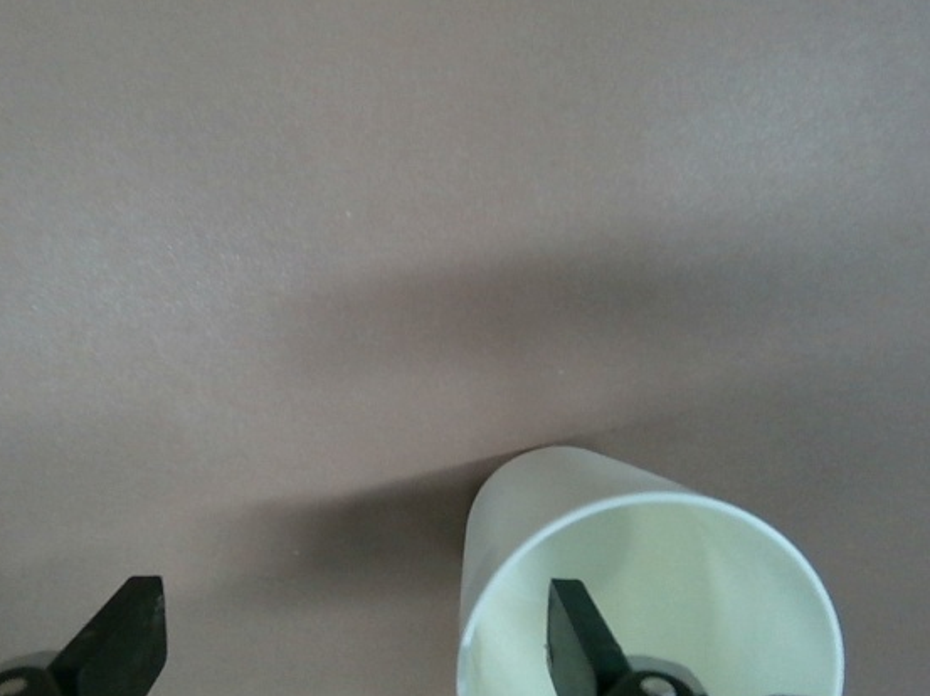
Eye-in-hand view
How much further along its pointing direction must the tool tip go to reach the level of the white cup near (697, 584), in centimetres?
1.7
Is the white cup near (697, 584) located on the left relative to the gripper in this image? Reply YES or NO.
NO.
